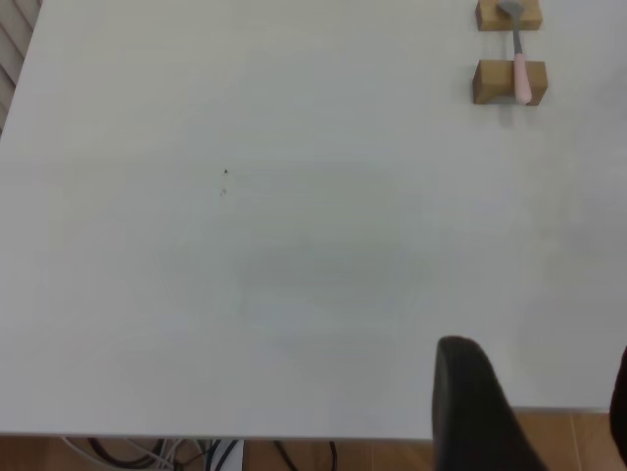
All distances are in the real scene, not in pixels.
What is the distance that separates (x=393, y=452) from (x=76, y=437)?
32.06 inches

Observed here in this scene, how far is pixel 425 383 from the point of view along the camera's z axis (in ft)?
1.51

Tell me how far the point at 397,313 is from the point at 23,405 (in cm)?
29.7

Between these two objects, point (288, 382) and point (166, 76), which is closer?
point (288, 382)

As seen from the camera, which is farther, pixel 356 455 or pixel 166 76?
pixel 356 455

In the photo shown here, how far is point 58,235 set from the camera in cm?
52.3

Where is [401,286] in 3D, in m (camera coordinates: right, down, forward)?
(0.067, 0.036, 0.495)

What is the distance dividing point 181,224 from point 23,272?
0.446 ft

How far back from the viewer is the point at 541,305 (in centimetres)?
48.5

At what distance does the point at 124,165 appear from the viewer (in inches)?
21.77

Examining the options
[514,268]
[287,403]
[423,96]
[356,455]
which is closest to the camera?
[287,403]

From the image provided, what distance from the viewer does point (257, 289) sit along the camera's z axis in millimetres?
497

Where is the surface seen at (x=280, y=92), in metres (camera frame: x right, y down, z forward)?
(-0.038, -0.146, 0.584)

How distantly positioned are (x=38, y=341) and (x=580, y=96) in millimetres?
525

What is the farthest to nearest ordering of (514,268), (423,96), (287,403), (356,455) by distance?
(356,455) > (423,96) > (514,268) > (287,403)

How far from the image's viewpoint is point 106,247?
1.697 feet

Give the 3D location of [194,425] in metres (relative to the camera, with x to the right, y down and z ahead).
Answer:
(-0.094, 0.137, 0.453)

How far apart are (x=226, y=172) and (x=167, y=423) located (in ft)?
0.73

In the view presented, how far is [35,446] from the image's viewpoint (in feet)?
3.96

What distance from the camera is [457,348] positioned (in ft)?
0.38

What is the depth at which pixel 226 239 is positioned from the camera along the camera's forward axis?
1.697 ft

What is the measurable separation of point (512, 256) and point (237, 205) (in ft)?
0.79

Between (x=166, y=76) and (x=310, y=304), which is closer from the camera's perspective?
(x=310, y=304)
